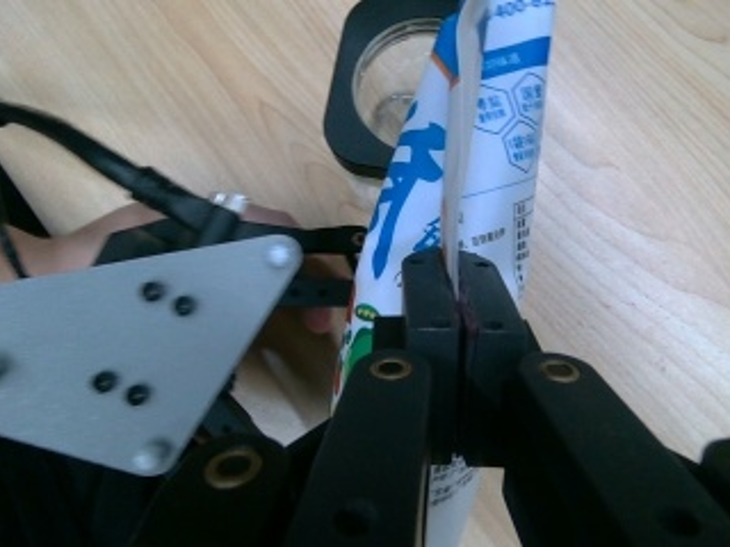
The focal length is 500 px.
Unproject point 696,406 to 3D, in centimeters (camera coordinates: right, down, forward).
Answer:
(16.9, 6.8, 23.8)

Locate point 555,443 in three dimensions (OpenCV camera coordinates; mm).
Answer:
(23, 21, 59)

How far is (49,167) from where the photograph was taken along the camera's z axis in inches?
11.72

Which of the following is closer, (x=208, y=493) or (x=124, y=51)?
(x=208, y=493)

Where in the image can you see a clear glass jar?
[395, 96]

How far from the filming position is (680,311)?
0.803 ft

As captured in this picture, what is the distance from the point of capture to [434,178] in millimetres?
122

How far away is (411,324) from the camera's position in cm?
8.1

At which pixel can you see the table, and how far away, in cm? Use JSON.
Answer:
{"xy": [719, 206], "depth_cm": 24.9}

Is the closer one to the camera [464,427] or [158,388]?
[464,427]

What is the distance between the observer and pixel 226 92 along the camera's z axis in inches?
11.41

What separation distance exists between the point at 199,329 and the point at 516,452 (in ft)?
0.286

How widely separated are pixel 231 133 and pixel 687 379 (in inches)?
10.96

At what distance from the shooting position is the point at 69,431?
0.111 m

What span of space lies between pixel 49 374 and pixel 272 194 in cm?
18.0

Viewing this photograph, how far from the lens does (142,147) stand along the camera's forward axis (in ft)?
0.958

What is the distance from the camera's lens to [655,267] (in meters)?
0.249

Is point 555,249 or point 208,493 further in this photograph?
point 555,249
